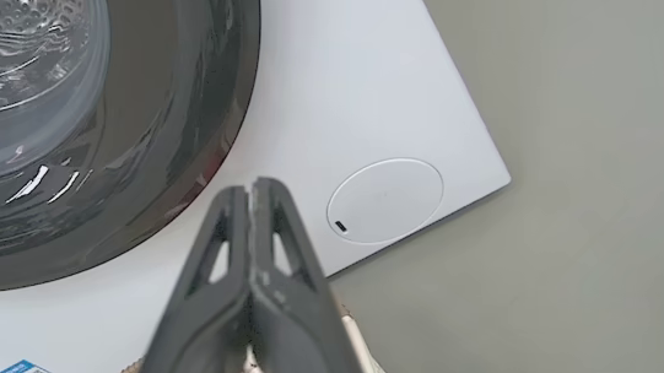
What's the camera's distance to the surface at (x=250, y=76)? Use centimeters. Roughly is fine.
42
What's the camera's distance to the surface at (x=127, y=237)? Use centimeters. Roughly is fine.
49
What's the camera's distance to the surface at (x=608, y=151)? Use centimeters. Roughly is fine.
63
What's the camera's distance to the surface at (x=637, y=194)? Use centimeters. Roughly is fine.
59
